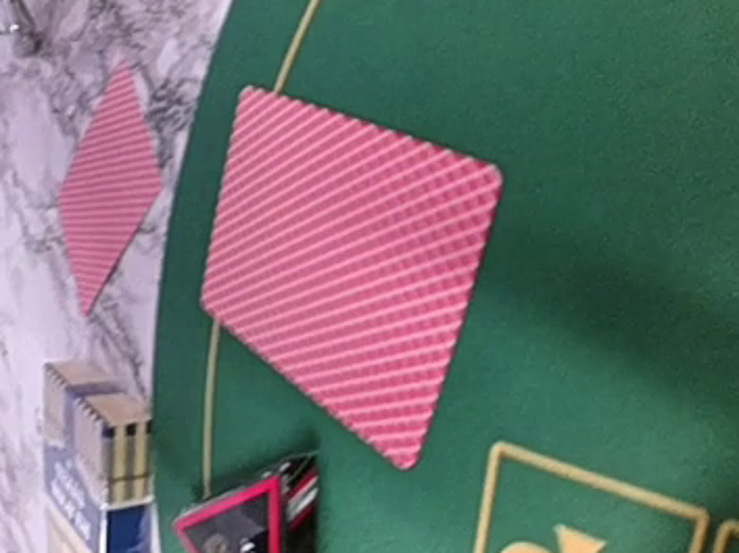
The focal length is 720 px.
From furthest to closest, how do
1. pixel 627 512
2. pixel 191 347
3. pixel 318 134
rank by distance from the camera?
pixel 191 347 → pixel 318 134 → pixel 627 512

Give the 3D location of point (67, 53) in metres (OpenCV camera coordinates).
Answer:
(-0.135, -0.101, 0.294)

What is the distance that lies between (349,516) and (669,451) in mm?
80

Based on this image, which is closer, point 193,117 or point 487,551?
point 487,551

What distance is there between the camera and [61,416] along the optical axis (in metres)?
0.25

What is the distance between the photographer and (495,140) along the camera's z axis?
128mm

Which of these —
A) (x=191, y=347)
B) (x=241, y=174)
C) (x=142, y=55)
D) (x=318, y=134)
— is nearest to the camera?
(x=318, y=134)

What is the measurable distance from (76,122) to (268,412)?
0.581ft

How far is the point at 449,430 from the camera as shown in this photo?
137 millimetres

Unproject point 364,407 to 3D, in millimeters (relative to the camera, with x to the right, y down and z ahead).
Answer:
(-1, 28, 153)

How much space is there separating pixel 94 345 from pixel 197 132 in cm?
11.3

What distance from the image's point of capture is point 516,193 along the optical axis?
0.12 m

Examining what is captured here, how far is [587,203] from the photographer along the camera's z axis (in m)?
0.11

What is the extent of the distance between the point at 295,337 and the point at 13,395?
0.28 m

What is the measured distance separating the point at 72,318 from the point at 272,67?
0.17m

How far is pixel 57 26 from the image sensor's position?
310mm

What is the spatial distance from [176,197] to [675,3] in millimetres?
157

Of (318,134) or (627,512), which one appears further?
(318,134)

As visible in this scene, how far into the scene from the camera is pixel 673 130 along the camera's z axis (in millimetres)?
102

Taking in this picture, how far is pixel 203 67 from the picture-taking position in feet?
0.68

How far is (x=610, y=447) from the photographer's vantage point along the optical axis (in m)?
0.11

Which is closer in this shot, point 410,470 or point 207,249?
point 410,470

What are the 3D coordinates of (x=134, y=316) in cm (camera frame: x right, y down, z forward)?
(-8.2, 1.4, 24.2)
